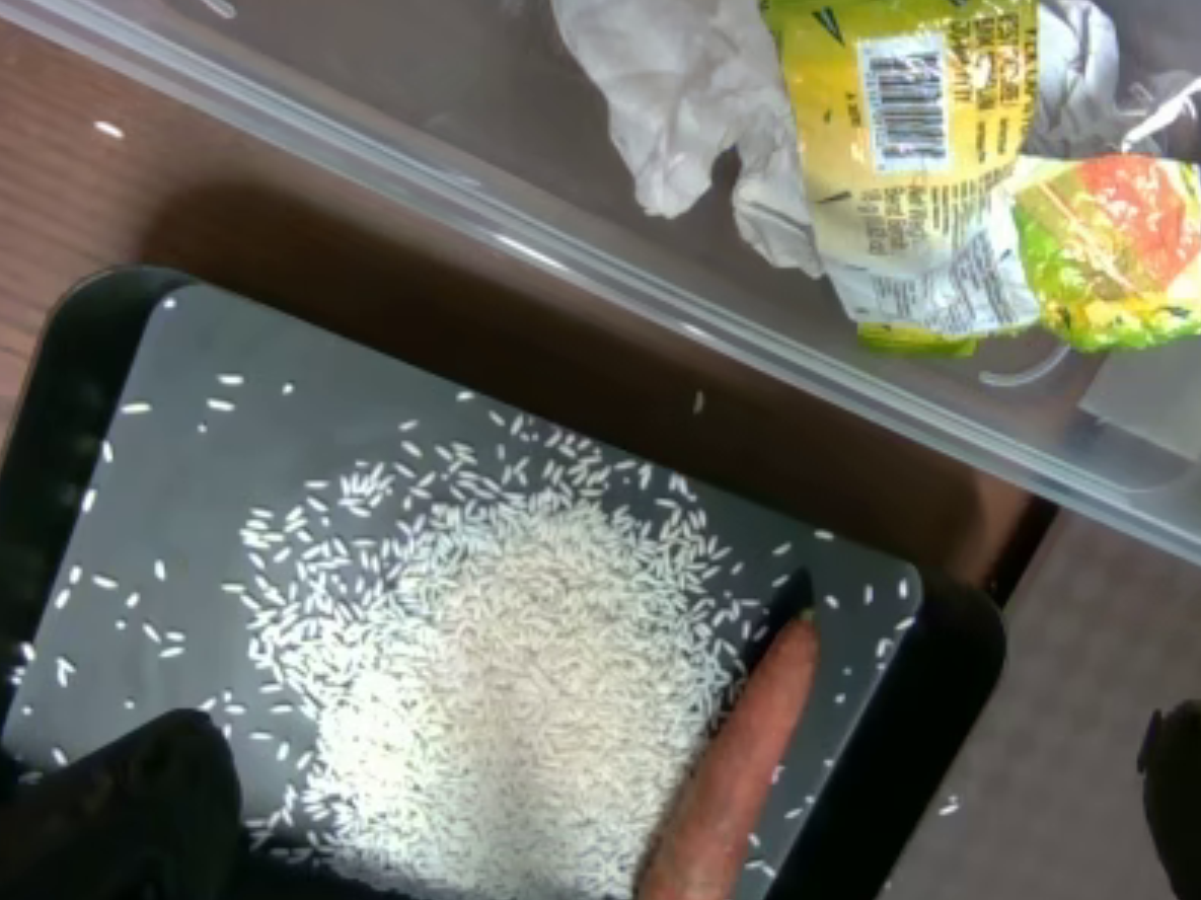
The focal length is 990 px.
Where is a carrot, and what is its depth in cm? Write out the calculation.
Location: (706, 837)
Edge pixels: (695, 774), (763, 801)
Size in pixels = √((763 − 695)² + (801 − 774)²) = 73 px
True size ≈ 2.3 cm
Depth = focal length × true size / size in pixels = 990 × 2.3 / 73 = 31.2 cm
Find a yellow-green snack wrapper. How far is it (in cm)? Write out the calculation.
Location: (901, 22)
Edge pixels: (804, 167), (1026, 131)
Size in pixels = √((1026 − 804)² + (167 − 131)²) = 225 px
True size ≈ 5.0 cm
Depth = focal length × true size / size in pixels = 990 × 5.0 / 225 = 22.0 cm
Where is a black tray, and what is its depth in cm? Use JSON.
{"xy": [150, 329], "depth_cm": 26.6}
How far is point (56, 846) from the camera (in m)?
0.070
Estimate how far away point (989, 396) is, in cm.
31.4
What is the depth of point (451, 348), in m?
0.283
